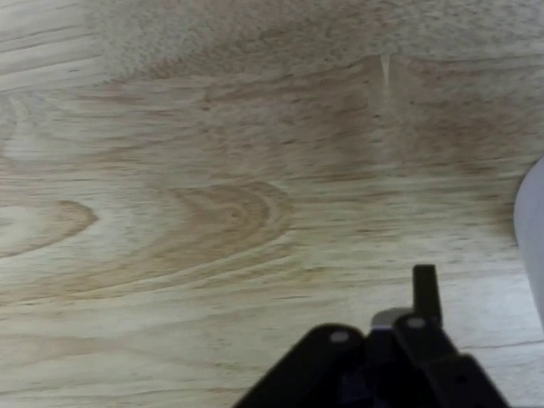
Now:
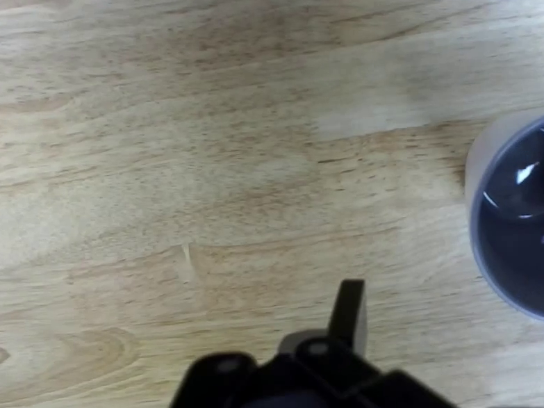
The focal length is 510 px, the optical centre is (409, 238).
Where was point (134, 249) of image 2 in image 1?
[308, 59]
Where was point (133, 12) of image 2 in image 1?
out of view
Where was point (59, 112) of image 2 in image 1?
out of view
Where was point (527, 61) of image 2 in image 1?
out of view
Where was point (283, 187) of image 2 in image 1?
out of view
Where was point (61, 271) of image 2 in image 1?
[194, 88]
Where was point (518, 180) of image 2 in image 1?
out of view
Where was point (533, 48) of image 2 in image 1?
out of view
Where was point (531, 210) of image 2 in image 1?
out of view
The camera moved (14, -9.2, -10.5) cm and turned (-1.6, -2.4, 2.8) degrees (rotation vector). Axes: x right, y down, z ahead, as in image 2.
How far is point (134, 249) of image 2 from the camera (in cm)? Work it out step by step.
Same point in image 1: (308, 59)
Lens distortion: small
With the camera's turn undone = (308, 59) rotated by (1.6, 2.4, -2.8) degrees = (320, 49)
Shift in y = 49 - 249 = -200 px
Pixels from centre = 49 - 238 = -189 px
Depth = (focal length × move down - pixels from centre × move ahead) / shift = (510 × (-9.2) - (-189) × (-10.5)) / (-200) = (-4692 - 1984.5) / (-200) = -6676.5 / (-200) = 33.4 cm
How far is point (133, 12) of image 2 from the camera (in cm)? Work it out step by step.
Same point in image 1: out of view, so can't triangulate
Estimated depth ≈ 29.2 cm
